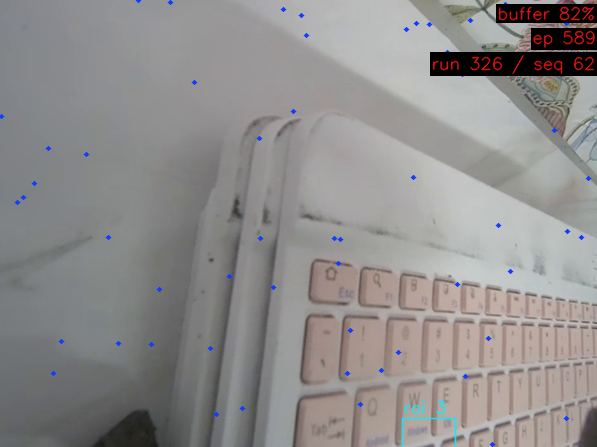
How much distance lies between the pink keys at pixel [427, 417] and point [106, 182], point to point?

Somewhere around 101 mm.

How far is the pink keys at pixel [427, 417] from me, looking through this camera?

Looks like 122 mm.

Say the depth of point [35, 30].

Depth: 96 mm.

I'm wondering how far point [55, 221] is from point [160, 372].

40 mm

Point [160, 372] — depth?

It's about 111 mm away.

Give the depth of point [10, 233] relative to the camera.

Maybe 93 mm.

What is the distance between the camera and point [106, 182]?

About 105 mm from the camera.

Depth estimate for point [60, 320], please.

The depth is 98 mm.

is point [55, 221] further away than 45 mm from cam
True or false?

true

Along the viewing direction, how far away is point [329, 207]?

That's 102 mm.

